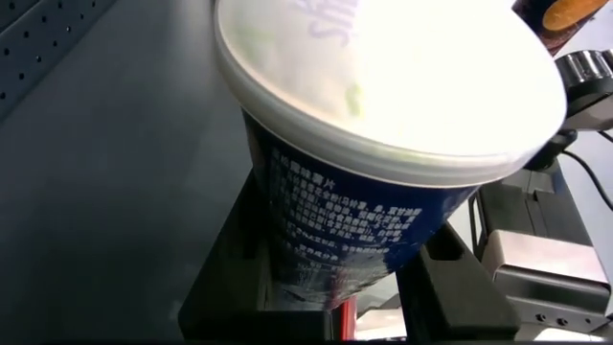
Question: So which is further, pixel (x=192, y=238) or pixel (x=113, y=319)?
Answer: pixel (x=192, y=238)

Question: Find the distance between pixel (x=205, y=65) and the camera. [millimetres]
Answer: Maybe 347 millimetres.

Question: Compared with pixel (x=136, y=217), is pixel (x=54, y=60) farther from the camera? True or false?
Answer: True

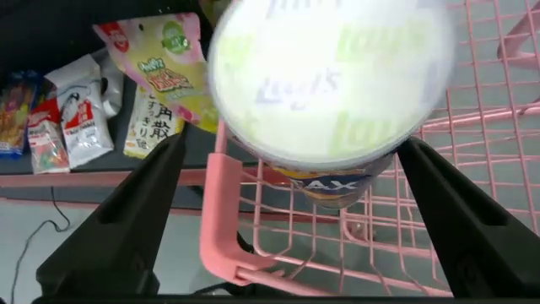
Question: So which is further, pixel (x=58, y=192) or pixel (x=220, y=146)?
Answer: pixel (x=58, y=192)

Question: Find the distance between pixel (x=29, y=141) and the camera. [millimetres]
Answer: Maybe 646 millimetres.

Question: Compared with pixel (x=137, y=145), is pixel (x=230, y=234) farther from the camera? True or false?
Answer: False

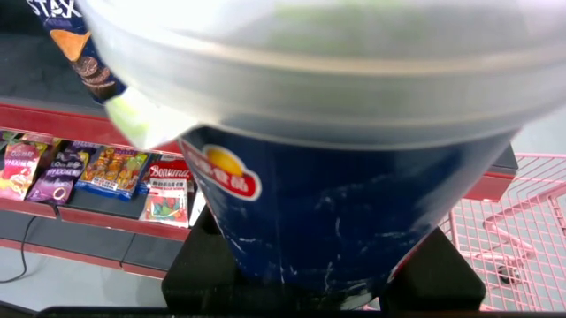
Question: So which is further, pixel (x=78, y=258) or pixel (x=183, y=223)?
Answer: pixel (x=78, y=258)

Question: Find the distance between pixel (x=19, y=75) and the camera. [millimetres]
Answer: Maybe 423 millimetres.

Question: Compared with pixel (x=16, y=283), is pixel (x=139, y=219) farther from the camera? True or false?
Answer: False

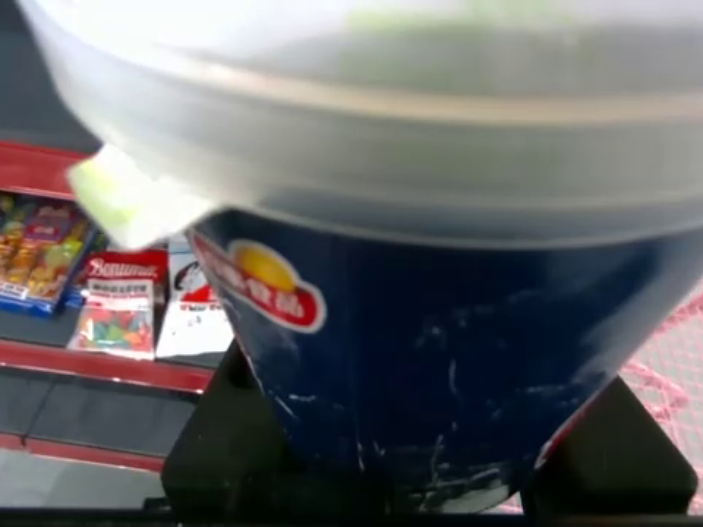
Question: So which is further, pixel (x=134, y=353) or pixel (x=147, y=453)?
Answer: pixel (x=147, y=453)

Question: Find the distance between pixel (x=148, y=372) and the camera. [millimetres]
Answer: Maybe 728 millimetres.

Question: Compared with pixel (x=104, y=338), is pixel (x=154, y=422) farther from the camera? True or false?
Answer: True

